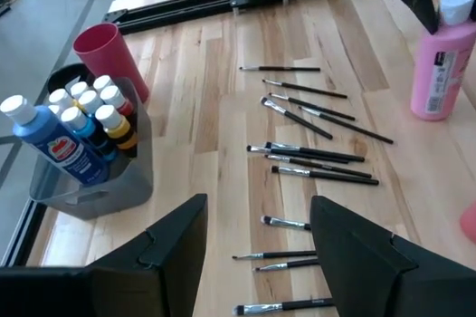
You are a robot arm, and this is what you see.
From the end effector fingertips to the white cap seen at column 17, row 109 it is 34.5 cm.
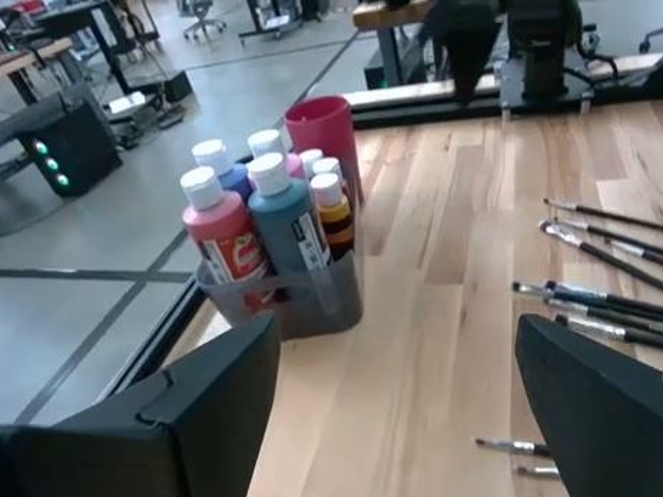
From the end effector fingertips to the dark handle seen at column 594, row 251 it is 38.1 cm.
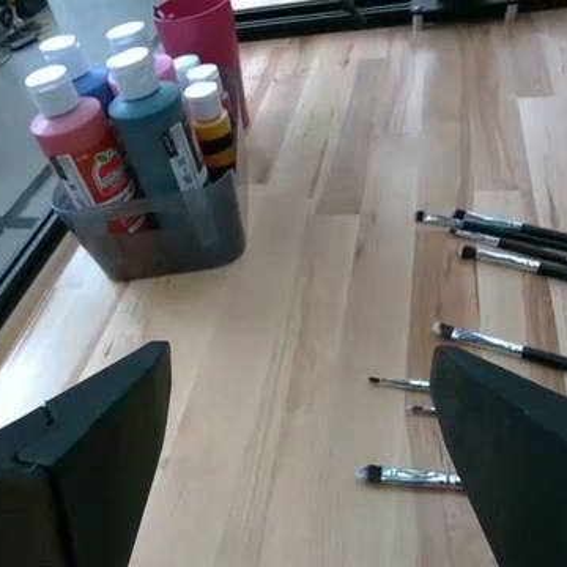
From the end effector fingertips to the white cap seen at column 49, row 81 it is 29.1 cm.
